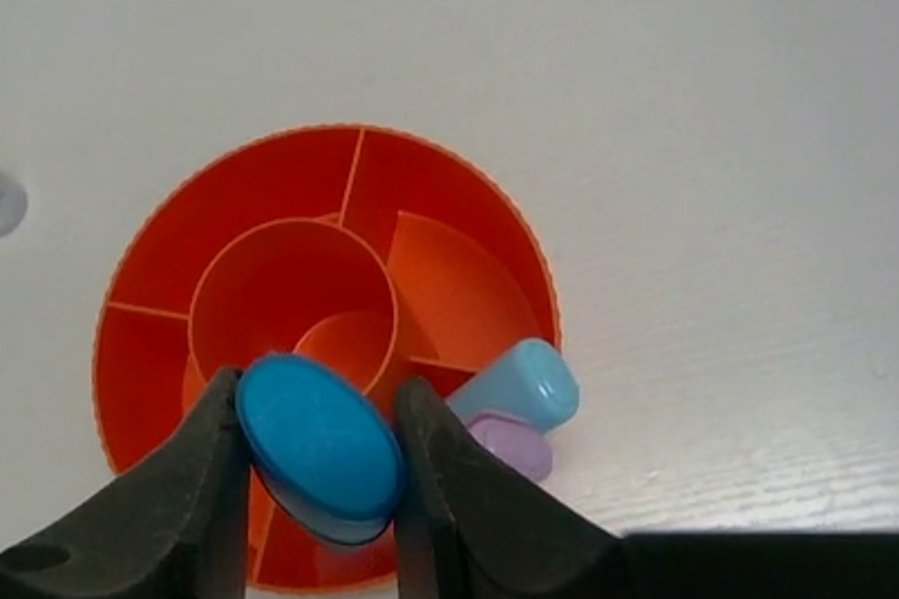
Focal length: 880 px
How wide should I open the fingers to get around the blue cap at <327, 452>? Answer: 0.017 meters
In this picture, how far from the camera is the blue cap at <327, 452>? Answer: 0.114 meters
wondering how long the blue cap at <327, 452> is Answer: 0.027 meters
